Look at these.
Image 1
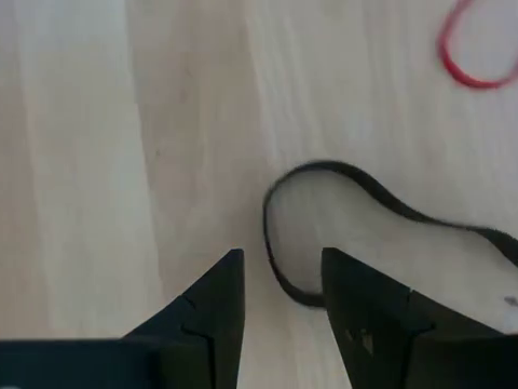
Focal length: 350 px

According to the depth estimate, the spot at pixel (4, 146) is 0.137 m from the camera.
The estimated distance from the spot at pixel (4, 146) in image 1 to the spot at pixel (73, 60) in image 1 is 0.044 m.
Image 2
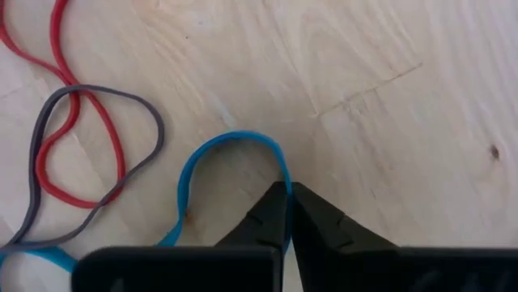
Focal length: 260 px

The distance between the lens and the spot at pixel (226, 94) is 0.088 m.
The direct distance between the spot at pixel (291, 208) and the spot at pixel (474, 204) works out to 0.067 m.
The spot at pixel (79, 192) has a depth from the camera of 0.092 m.
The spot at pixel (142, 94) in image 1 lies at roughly 0.137 m from the camera.
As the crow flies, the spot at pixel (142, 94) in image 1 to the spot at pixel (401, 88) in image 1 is 0.102 m.
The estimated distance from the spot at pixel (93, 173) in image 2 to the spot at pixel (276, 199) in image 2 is 0.064 m.
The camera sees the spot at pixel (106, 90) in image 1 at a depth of 0.137 m.
